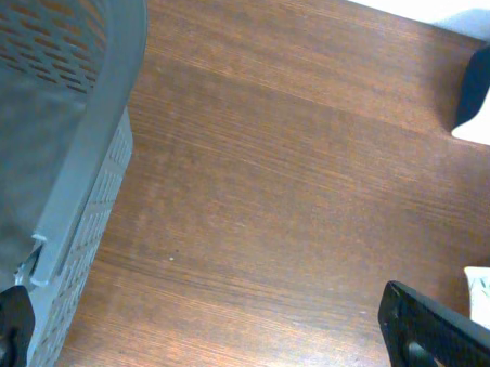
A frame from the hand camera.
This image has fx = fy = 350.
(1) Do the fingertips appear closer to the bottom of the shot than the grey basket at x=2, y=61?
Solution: yes
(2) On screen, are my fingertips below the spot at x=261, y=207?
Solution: yes
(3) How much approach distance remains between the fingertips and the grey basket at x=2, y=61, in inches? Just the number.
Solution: 13.3
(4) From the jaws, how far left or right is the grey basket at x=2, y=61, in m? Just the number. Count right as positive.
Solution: -0.233
